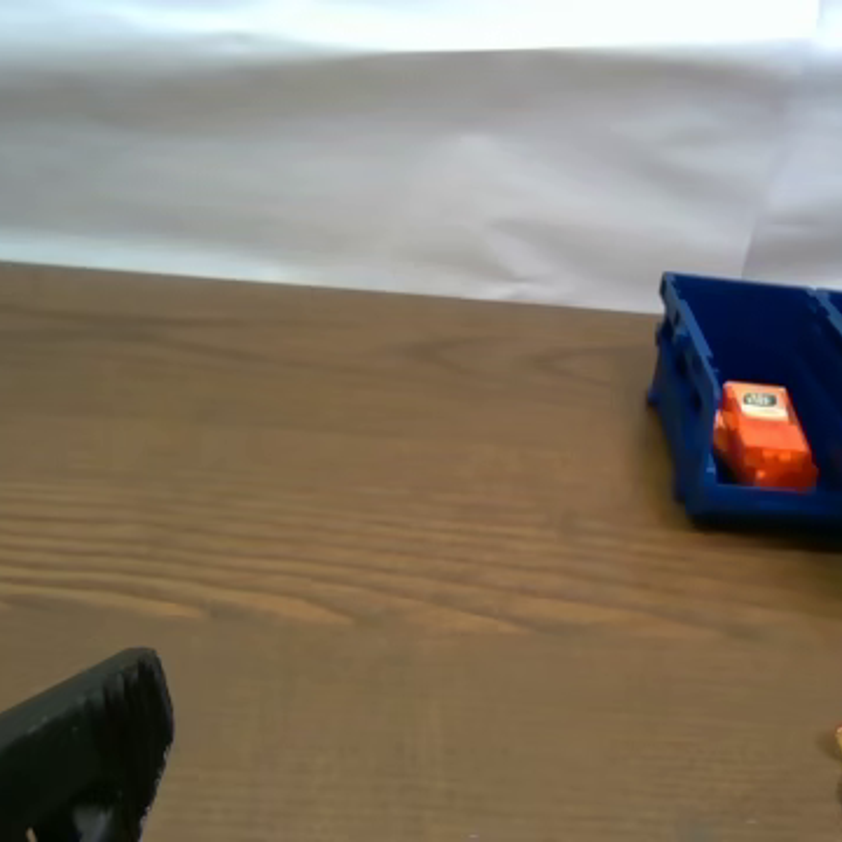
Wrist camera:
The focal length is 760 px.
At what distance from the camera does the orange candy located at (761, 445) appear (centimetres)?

39

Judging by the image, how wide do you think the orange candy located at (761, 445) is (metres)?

0.05

